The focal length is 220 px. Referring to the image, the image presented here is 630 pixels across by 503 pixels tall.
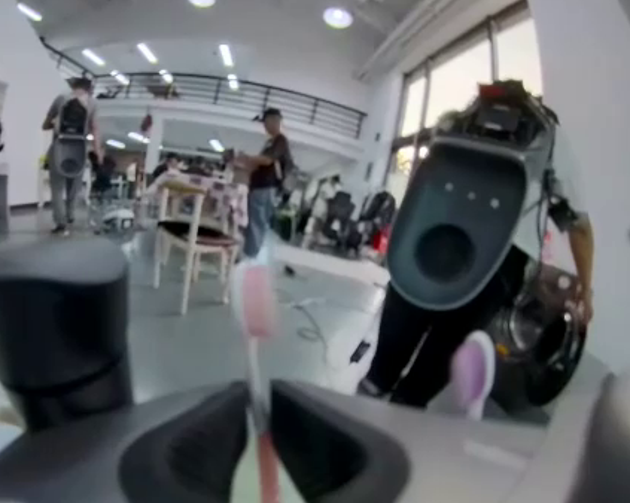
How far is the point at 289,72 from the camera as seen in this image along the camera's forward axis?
464.0 cm

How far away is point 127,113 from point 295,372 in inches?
248.33

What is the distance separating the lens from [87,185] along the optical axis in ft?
8.87

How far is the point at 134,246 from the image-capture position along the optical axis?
1684 mm

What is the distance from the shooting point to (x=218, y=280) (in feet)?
5.11

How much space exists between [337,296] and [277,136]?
1538mm

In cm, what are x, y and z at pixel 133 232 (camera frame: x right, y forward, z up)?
(-206.5, 204.0, 26.2)

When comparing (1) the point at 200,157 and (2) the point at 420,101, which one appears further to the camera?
(1) the point at 200,157

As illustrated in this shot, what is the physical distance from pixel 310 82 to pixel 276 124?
4.20 m

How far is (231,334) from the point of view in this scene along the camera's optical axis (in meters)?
0.99

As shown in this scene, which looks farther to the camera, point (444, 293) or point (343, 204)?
point (343, 204)

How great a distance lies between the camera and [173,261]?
162.0 cm

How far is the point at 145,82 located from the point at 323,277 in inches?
242.29

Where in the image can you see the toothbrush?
(258, 363)

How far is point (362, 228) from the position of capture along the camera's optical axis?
14.216 ft

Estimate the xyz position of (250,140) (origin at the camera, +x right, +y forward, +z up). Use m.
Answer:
(-1.480, 5.175, 2.812)

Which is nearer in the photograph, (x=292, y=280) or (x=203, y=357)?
(x=203, y=357)

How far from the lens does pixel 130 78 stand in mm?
3527
